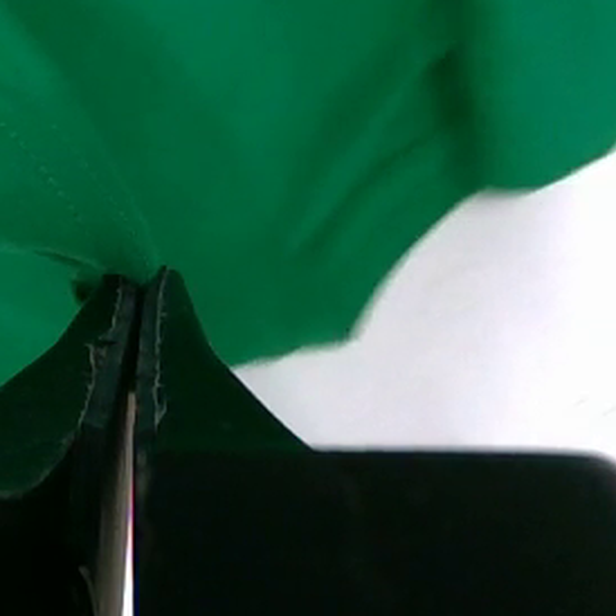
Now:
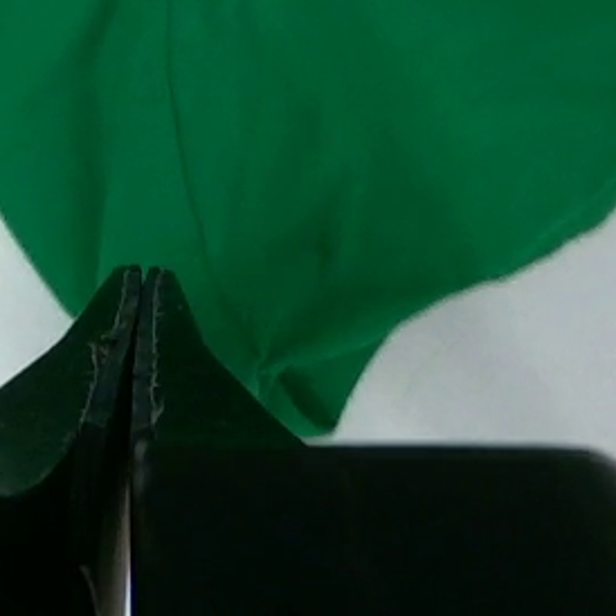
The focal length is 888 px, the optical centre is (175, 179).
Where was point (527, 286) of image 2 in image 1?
[530, 213]
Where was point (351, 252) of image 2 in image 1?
[391, 159]
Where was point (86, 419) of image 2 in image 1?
on the gripper
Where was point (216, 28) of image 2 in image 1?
out of view
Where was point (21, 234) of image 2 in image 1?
[75, 107]
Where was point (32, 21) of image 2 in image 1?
out of view
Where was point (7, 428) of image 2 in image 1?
on the gripper
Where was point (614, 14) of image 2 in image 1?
out of view
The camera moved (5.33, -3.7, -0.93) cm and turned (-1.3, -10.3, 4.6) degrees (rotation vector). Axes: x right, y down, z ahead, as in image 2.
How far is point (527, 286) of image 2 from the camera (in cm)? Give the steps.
Same point in image 1: (530, 213)
Lens distortion: small
Corrected for the turn = (530, 213) rotated by (1.3, 10.3, -4.6) degrees = (733, 157)
Shift in x = 733 − 527 = 206 px
Pixels from centre = 733 − 175 = 558 px
Depth = (focal length × move right − pixels from centre × move ahead) / shift = (888 × 5.33 − 558 × (-0.93)) / 206 = (4733.04 − (-518.94)) / 206 = 5251.98 / 206 = 25.5 cm
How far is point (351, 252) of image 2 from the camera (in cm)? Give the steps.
Same point in image 1: (391, 159)
Lens distortion: small
Corrected for the turn = (391, 159) rotated by (1.3, 10.3, -4.6) degrees = (567, 112)
Shift in x = 567 − 351 = 216 px
Pixels from centre = 567 − 175 = 392 px
Depth = (focal length × move right − pixels from centre × move ahead) / shift = (888 × 5.33 − 392 × (-0.93)) / 216 = (4733.04 − (-364.56)) / 216 = 5097.6 / 216 = 23.6 cm
